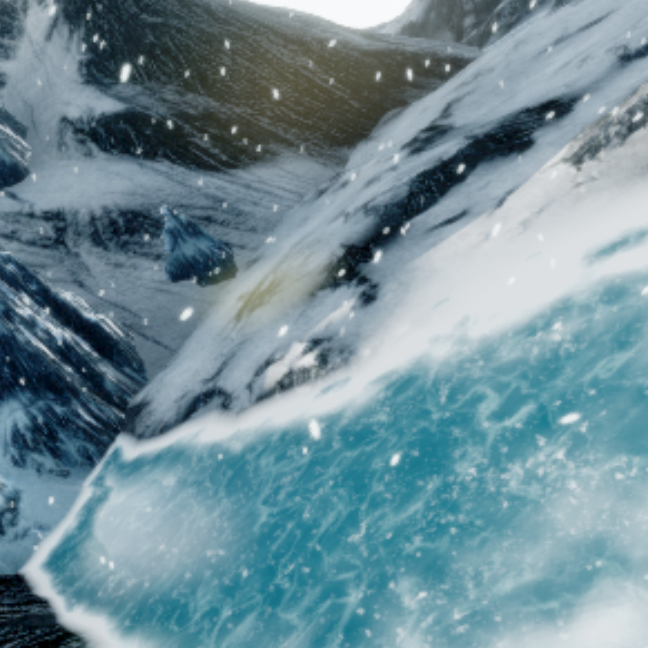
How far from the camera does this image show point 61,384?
12.7 meters

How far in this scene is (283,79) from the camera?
2270 centimetres

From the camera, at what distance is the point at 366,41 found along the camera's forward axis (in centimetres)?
2532

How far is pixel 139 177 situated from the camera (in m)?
19.2

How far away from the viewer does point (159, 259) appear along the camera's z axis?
1706 centimetres

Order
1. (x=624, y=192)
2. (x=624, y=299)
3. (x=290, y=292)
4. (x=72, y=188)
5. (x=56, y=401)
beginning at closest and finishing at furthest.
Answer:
1. (x=624, y=299)
2. (x=624, y=192)
3. (x=290, y=292)
4. (x=56, y=401)
5. (x=72, y=188)

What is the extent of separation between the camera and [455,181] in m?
11.1

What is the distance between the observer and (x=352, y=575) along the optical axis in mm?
5352

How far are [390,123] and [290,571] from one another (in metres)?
17.6

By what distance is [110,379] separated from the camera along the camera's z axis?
13476 mm

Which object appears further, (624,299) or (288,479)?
(288,479)

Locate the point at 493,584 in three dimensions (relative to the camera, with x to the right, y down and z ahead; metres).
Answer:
(1.03, 1.64, 4.48)

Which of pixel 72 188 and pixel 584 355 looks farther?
pixel 72 188

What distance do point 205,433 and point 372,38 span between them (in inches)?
786

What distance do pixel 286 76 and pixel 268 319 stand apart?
44.8ft

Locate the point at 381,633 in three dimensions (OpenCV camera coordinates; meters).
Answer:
(0.37, 2.06, 4.62)

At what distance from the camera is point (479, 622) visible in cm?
426

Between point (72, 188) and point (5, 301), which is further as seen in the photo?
point (72, 188)

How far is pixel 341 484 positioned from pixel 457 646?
2.55 m

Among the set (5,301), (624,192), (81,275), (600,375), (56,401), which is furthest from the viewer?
(81,275)

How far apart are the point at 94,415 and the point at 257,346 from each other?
3794 millimetres

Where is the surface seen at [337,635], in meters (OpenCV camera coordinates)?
(0.08, 2.19, 4.83)

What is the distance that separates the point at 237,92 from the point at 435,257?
14.3 metres
